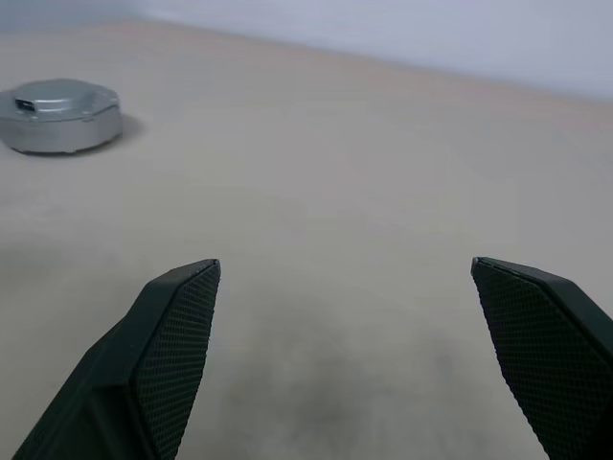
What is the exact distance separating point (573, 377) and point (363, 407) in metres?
0.082

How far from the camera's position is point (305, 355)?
0.148 meters

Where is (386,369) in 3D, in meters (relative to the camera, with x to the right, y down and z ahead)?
(0.033, 0.054, 0.144)

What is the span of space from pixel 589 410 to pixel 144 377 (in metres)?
0.074

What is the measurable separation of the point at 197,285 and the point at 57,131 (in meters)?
0.239

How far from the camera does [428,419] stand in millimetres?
129

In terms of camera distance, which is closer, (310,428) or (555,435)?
(555,435)

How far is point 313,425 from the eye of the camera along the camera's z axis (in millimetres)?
129

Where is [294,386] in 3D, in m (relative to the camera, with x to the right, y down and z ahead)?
(-0.003, 0.058, 0.138)

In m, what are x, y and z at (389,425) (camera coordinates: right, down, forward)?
(0.030, 0.067, 0.129)

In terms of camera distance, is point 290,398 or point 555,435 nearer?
point 555,435

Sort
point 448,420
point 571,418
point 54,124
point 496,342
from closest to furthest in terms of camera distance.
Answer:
point 571,418 → point 496,342 → point 448,420 → point 54,124

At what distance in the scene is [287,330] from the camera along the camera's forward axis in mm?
156

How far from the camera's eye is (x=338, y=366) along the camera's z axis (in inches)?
5.73

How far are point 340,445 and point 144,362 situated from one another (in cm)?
8.9

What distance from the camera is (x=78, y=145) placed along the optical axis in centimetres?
27.1

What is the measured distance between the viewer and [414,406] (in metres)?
0.133

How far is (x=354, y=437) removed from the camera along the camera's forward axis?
12.6cm

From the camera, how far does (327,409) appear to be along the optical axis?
0.133 metres

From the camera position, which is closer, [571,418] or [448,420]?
[571,418]

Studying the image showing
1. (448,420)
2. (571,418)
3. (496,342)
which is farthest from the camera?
(448,420)

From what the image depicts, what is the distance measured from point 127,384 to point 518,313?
0.256 ft

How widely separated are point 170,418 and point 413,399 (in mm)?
96
